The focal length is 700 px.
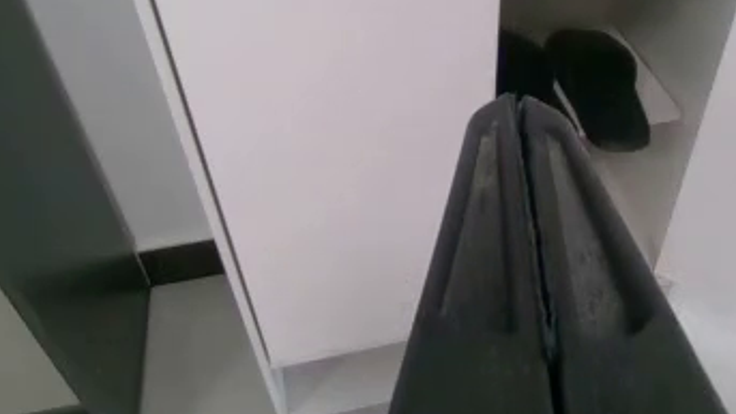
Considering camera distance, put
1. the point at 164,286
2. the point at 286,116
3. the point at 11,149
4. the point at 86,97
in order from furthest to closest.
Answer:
the point at 164,286 → the point at 86,97 → the point at 11,149 → the point at 286,116

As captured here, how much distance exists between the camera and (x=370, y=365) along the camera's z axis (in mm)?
930

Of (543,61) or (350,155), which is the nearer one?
(350,155)

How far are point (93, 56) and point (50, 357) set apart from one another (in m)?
0.321

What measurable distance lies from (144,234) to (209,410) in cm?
25.6

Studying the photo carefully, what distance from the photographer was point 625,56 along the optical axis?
2.455 feet

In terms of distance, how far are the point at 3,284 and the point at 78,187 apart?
0.725 feet

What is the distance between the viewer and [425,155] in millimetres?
614

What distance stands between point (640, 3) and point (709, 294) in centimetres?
35.1

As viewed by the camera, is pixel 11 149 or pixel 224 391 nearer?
pixel 11 149

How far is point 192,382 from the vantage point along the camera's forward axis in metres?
0.969

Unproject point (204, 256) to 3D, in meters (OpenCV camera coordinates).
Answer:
(-0.231, 0.068, 1.061)

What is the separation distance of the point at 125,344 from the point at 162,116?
0.924 ft

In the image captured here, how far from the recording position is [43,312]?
27.56 inches

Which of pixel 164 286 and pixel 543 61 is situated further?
pixel 164 286

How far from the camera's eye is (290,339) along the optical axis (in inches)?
30.33

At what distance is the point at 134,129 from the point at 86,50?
0.389ft

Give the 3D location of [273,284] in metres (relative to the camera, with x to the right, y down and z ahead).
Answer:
(-0.088, 0.072, 0.697)

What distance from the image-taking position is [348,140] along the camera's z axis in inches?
22.96

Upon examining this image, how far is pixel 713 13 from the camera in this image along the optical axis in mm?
614

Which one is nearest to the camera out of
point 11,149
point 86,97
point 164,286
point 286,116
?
point 286,116

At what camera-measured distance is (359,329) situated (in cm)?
78.6

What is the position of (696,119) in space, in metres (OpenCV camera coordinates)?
(0.327, -0.087, 0.673)
